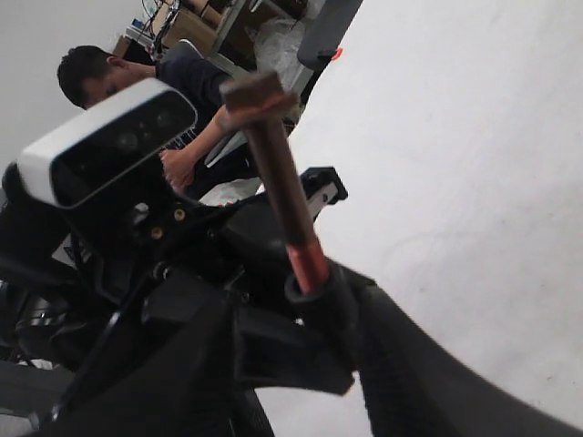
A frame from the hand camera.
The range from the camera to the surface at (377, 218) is 45.0 centimetres.
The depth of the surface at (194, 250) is 16.5 centimetres.
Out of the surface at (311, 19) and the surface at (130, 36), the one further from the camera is the surface at (130, 36).
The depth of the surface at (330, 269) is 12.2 centimetres.
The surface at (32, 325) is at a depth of 19.8 centimetres.
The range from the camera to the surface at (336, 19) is 164.4 centimetres.
